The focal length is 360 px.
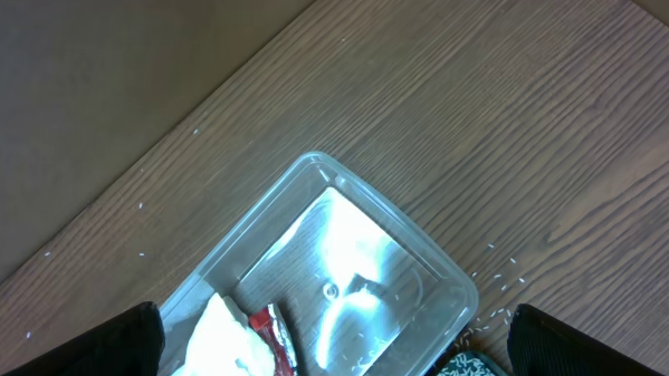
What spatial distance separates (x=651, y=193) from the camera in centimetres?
35.2

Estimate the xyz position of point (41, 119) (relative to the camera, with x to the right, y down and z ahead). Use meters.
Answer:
(-0.248, -0.058, 0.304)

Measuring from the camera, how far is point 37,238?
1.359ft

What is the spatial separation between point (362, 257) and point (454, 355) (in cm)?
12.9

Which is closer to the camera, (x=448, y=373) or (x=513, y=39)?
(x=448, y=373)

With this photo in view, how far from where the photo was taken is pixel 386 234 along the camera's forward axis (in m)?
0.382

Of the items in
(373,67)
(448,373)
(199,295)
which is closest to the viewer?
(448,373)

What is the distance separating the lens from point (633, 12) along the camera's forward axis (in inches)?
15.17

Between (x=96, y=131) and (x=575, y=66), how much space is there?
1.638ft

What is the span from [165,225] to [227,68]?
0.196 m

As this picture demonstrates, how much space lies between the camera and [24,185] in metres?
0.345

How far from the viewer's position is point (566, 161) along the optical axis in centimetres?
36.8

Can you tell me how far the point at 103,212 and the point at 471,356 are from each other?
17.26 inches

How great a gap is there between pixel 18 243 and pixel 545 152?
0.580 metres

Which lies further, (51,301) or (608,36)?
(51,301)

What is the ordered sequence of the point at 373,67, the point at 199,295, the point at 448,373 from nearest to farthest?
the point at 448,373 < the point at 199,295 < the point at 373,67

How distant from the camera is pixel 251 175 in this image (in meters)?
0.412

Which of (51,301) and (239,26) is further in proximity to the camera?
(51,301)

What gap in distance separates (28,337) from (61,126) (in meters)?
0.273

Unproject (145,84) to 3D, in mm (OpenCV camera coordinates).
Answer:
(-186, -102, 355)

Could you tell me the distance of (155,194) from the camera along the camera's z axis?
42.5 centimetres

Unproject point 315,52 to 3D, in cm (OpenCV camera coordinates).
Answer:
(-2.2, -15.9, 42.7)

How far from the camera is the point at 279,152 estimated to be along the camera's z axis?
0.412m
